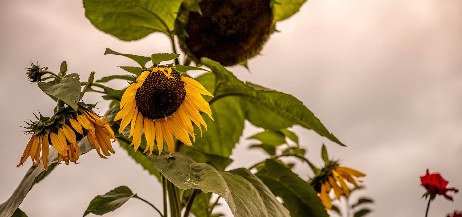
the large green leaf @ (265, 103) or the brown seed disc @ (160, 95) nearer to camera The brown seed disc
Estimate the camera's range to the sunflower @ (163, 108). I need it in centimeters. 71.1 centimeters
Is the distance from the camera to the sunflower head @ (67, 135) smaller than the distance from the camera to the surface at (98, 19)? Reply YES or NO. YES
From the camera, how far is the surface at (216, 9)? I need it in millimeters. 867 millimeters
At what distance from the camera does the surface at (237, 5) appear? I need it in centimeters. 87.4 centimeters
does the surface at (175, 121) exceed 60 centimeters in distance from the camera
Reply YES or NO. YES
